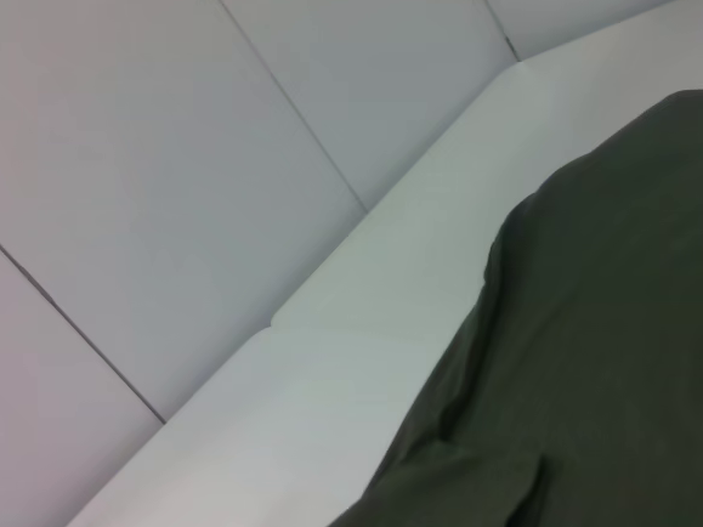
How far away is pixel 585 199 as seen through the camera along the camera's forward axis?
0.631 metres

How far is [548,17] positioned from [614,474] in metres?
0.867

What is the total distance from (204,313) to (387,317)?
28.6cm

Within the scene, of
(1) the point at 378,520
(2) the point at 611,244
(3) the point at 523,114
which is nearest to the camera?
(1) the point at 378,520

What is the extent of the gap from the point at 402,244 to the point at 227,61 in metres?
0.319

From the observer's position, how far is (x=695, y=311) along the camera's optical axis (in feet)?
1.445

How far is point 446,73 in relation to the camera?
111.6cm

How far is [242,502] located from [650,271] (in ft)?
1.149

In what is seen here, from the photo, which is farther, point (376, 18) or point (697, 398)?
point (376, 18)

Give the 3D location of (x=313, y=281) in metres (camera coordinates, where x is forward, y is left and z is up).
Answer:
(0.904, 0.046, -0.022)

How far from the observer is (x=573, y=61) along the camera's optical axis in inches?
38.88

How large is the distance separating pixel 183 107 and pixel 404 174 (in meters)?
0.344

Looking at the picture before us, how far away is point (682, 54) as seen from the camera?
77.9 centimetres

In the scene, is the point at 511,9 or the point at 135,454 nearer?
the point at 135,454

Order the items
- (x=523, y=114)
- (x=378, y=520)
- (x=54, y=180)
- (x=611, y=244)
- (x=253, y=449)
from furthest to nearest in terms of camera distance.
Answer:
(x=523, y=114) → (x=54, y=180) → (x=253, y=449) → (x=611, y=244) → (x=378, y=520)

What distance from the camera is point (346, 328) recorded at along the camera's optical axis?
0.731 m

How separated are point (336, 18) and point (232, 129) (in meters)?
0.229

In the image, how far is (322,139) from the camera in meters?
0.987

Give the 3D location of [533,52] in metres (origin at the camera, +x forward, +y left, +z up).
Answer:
(1.148, -0.283, 0.328)

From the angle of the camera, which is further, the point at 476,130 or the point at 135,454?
the point at 476,130

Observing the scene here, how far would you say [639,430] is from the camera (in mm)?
390

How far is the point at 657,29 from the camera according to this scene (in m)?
0.887

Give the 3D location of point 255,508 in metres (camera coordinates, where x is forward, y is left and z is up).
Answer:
(0.563, 0.073, -0.186)
